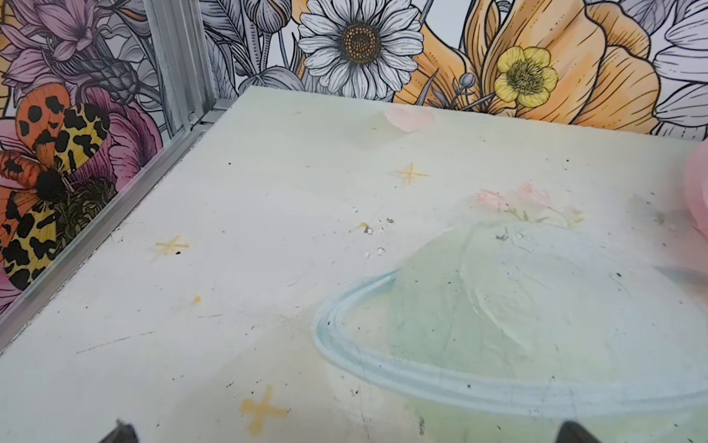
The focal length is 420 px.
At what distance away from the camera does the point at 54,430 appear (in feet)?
0.66

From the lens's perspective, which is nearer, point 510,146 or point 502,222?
point 502,222

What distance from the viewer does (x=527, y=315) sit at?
9.89 inches

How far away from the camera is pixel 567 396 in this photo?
0.21 m

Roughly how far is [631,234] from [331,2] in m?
0.32

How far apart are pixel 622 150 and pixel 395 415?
0.32 m

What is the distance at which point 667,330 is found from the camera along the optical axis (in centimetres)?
24.3

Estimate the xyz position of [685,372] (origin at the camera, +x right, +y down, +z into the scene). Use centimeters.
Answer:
(17.6, 7.5, 22.4)

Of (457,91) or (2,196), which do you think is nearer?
(2,196)

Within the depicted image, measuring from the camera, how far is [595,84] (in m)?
0.40

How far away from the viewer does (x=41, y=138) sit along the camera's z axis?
291 millimetres

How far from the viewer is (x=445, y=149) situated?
38.0cm

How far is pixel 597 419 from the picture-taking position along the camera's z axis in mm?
206

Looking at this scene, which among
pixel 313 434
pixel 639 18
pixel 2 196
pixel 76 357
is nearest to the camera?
pixel 313 434

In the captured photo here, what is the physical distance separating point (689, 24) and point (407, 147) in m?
0.26

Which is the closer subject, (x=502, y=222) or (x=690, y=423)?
(x=690, y=423)

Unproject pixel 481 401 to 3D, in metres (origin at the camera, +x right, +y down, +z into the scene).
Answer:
(0.064, 0.085, 0.214)

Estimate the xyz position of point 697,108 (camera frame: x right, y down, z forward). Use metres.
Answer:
(0.321, -0.099, 0.391)

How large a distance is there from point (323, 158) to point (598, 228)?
0.719 feet

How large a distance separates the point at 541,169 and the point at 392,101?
168mm

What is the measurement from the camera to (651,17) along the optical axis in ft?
1.17

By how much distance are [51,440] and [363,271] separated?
180 millimetres

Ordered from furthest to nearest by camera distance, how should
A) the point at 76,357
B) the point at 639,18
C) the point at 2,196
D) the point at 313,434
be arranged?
the point at 639,18
the point at 2,196
the point at 76,357
the point at 313,434
